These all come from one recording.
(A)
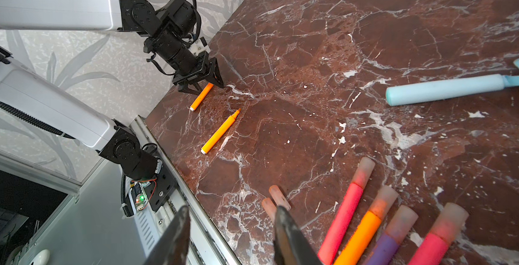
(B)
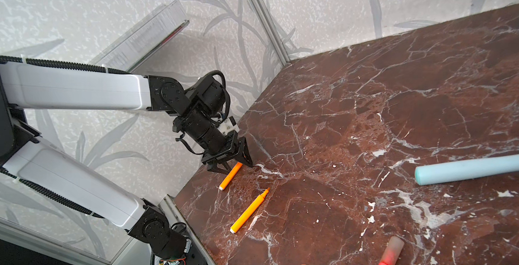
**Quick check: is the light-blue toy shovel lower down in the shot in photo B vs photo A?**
Yes.

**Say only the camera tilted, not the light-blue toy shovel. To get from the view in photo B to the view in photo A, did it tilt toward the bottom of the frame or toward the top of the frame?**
Toward the bottom of the frame.

